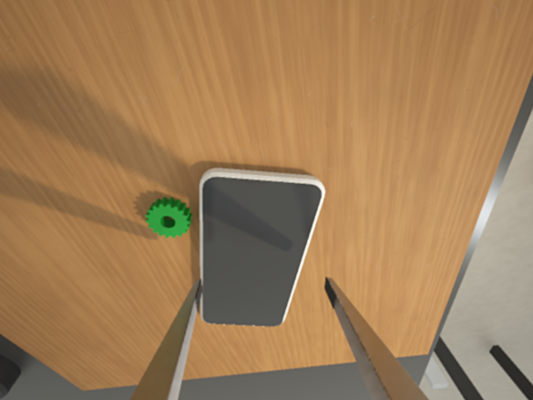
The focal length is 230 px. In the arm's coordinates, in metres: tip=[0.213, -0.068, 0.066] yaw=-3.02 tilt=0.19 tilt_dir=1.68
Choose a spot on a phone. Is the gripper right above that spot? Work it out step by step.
Phone: at (253, 242)
Where the gripper would land: (261, 258)
Error right in the picture ≈ -0.006 m
Error up in the picture ≈ 0.015 m
Picture right, in the arm's axes = (cos(yaw), sin(yaw)) = (cos(-3.02), sin(-3.02)) = (-0.993, -0.121)
Picture up, in the arm's axes = (-sin(yaw), cos(yaw)) = (0.121, -0.993)
Move = error right × picture right + error up × picture up = -0.006 × (-0.993, -0.121) + 0.015 × (0.121, -0.993) = (0.008, -0.014) m
Target = tip + move = (0.213, -0.068) + (0.008, -0.014) = (0.221, -0.082) m
Distance to move = √(0.008² + (-0.014)²) = 0.016 m
Lined up (within 0.02 m)? 0.016 < 0.02, so yes
